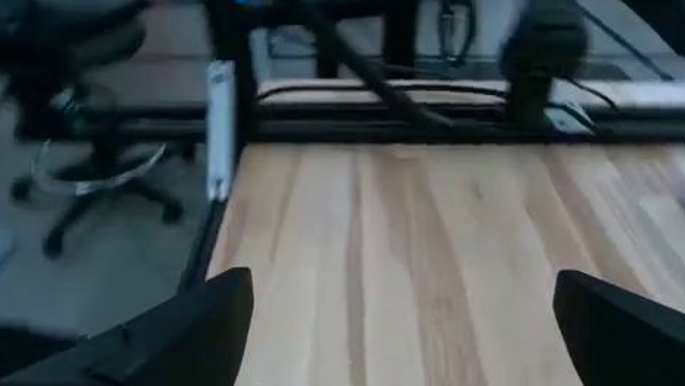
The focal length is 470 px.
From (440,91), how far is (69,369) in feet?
2.21

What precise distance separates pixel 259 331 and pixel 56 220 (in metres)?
1.68

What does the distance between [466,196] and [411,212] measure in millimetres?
69

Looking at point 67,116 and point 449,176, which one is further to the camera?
point 67,116

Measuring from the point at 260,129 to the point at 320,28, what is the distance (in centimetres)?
15.5

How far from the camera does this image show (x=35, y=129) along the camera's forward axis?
2.058ft

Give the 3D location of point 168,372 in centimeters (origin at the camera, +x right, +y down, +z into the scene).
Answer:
(-2.6, 2.7, 7.0)

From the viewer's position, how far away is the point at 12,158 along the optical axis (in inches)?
81.24

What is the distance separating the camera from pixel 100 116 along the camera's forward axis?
62.8 cm

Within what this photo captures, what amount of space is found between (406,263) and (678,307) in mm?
240

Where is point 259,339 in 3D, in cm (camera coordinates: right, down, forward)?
(-6.6, 11.8, 37.9)

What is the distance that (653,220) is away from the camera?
48.7 centimetres

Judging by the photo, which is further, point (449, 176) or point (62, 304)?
point (62, 304)

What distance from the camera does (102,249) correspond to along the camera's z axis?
1.63 m

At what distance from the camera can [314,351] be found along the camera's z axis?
36.9 centimetres

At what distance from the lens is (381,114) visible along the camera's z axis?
2.048 feet

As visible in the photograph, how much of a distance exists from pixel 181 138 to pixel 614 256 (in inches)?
20.05

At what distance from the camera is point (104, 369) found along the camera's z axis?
0.06m

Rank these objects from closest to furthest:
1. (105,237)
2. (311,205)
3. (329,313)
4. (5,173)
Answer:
(329,313)
(311,205)
(105,237)
(5,173)

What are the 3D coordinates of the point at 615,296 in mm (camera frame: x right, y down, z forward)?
(51, 19, 86)

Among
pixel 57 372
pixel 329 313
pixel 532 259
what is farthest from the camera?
pixel 532 259

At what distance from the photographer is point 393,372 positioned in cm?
35.4

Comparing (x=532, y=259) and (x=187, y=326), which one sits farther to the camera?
(x=532, y=259)
